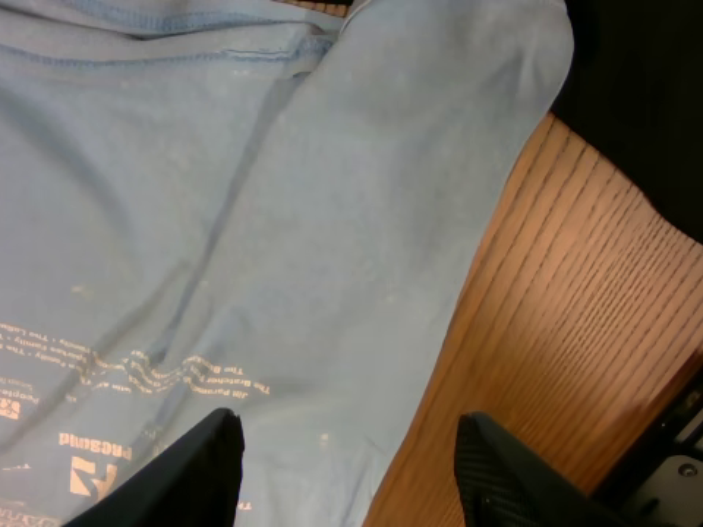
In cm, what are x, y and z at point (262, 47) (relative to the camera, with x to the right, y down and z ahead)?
(-4.4, -10.6, 23.2)

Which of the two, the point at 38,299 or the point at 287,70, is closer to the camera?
the point at 287,70

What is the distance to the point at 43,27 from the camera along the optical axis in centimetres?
23.3

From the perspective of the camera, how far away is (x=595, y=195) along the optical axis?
0.25 meters

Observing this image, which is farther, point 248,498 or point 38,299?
point 248,498

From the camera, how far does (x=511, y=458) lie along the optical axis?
7.1 cm

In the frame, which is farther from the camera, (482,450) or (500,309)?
(500,309)

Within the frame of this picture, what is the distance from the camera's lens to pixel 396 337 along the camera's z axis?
29.5 centimetres

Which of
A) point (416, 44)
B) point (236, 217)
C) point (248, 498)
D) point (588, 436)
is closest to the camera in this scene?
point (416, 44)

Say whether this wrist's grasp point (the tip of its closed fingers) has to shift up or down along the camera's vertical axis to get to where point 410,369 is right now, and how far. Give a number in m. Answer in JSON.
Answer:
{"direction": "down", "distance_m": 0.033}

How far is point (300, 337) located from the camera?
0.30 metres

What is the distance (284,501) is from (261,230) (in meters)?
0.22

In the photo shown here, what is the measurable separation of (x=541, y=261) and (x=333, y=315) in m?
0.12

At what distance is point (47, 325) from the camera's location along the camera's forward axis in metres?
0.31

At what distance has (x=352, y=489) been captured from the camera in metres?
0.35

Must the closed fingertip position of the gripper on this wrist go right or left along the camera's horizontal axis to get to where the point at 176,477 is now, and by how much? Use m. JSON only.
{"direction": "left", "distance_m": 0.023}

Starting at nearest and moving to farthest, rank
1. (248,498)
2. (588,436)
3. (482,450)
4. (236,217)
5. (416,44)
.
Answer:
(482,450) < (416,44) < (236,217) < (588,436) < (248,498)

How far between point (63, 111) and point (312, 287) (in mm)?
166

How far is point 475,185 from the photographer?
253 mm

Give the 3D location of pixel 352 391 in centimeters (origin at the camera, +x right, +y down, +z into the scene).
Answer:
(0.1, 8.5, 31.5)

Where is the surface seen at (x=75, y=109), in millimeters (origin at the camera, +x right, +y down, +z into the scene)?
(-147, -82, 250)

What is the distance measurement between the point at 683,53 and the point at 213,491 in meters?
0.25

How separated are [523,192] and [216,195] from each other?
0.551 feet

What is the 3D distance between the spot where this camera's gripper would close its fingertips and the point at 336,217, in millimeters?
181

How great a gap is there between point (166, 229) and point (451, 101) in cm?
17.3

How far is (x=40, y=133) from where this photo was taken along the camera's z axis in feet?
0.84

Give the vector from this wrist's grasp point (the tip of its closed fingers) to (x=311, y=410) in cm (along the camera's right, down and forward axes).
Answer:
(-2.6, 6.5, 22.8)
